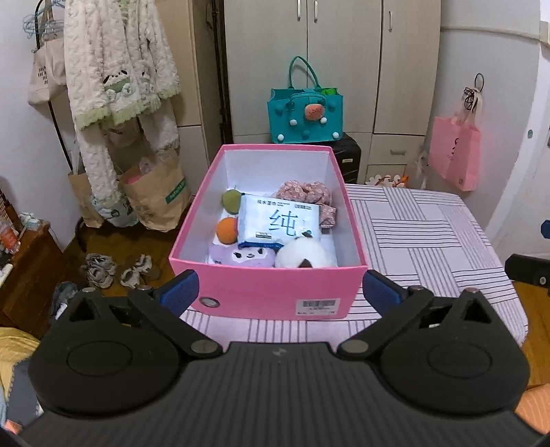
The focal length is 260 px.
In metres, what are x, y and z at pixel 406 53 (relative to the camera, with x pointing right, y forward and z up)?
(0.622, 0.949, 0.767)

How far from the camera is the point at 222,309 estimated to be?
29.5 cm

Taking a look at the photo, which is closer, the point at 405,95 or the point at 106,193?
the point at 106,193

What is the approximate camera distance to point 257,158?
47.8cm

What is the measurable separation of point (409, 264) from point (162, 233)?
4.465ft

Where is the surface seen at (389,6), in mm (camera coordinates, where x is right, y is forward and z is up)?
(510, 799, 943)

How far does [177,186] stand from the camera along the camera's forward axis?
1183 millimetres

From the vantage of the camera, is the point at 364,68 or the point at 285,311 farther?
the point at 364,68

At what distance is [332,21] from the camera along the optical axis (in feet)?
2.84

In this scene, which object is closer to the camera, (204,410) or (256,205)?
(204,410)

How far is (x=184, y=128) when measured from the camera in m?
1.24

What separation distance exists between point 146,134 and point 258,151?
91.7cm

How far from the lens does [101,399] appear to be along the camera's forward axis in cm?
3.2

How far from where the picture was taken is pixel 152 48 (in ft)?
2.73

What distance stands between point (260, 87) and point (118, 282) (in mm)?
1174

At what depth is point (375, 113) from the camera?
115.2cm

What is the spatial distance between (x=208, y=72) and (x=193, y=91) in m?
0.15
